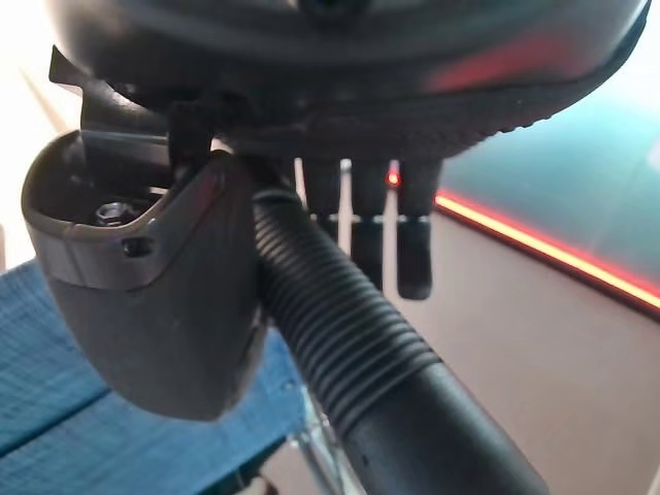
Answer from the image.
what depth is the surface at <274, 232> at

about 78 mm

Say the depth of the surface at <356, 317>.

about 65 mm

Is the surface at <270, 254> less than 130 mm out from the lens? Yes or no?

yes

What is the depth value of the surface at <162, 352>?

about 67 mm

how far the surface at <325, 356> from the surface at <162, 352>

about 35 mm

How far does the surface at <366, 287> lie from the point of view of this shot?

about 71 mm

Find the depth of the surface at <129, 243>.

about 53 mm

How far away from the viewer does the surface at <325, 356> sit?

about 63 mm

